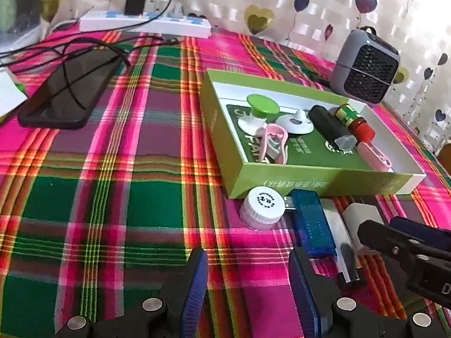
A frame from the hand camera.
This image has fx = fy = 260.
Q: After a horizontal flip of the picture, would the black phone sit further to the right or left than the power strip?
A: right
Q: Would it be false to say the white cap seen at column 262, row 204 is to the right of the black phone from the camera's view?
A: no
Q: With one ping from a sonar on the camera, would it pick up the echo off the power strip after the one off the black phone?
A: yes
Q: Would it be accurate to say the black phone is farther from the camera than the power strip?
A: no
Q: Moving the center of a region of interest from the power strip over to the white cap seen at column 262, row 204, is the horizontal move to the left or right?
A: right
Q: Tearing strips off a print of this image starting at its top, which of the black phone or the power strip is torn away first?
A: the power strip
